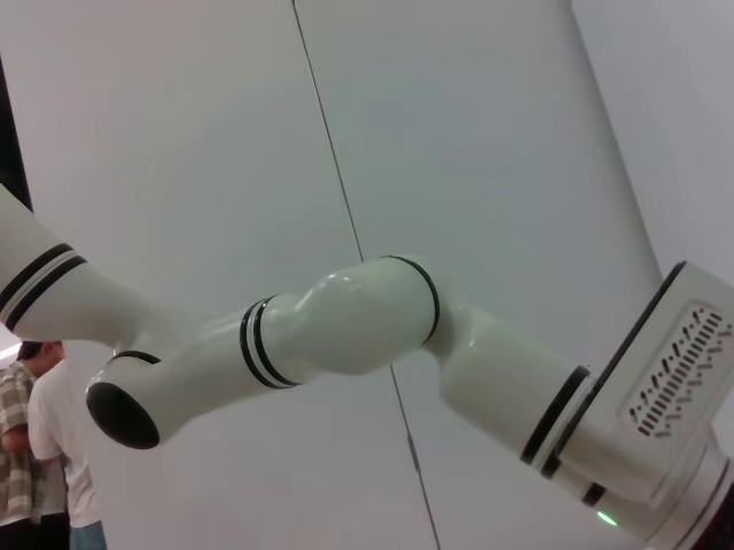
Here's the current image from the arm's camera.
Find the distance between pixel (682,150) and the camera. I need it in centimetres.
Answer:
84.5 cm.
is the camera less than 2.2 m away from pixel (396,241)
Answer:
Yes.
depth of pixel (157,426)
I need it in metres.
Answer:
0.480 m.
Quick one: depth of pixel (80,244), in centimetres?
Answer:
90.4 cm.
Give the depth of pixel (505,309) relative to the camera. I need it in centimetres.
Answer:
94.0 cm.
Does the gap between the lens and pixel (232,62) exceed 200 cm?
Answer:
No.
